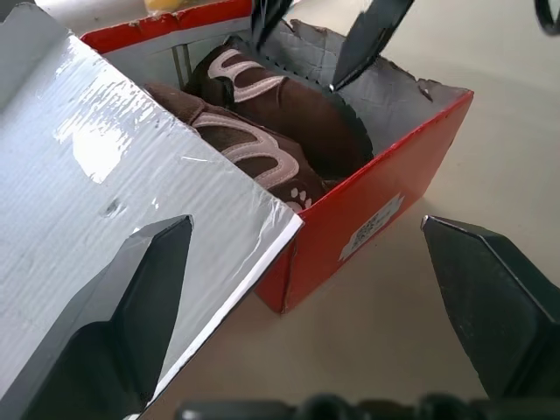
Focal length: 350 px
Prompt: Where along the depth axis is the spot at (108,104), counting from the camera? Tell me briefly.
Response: About 0.173 m from the camera.

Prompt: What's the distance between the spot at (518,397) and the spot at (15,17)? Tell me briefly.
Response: It comes to 0.296 m.

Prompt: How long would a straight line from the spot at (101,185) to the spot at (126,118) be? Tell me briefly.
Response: My estimate is 0.035 m.

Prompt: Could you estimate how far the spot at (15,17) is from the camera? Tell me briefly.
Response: Around 0.210 m.

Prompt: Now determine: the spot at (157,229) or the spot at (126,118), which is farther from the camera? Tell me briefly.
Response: The more distant is the spot at (126,118).

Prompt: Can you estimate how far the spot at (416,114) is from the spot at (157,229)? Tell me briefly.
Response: Looks like 0.198 m.

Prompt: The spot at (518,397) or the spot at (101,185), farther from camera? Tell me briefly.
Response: It's the spot at (101,185).

